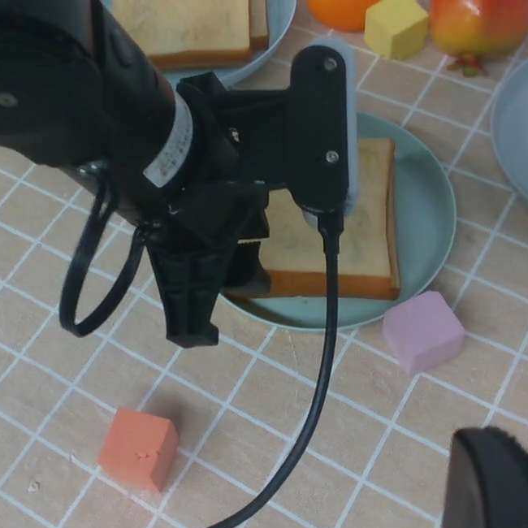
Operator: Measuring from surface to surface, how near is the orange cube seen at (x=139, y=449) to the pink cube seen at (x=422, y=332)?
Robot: 14.2 centimeters.
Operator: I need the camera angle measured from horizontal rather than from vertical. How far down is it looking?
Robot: 58 deg.
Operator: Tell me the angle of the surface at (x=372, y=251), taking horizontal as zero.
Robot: 4 deg.
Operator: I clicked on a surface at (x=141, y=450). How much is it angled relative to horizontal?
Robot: 6 deg.
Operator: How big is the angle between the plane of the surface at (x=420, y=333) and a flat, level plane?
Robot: 3 deg.
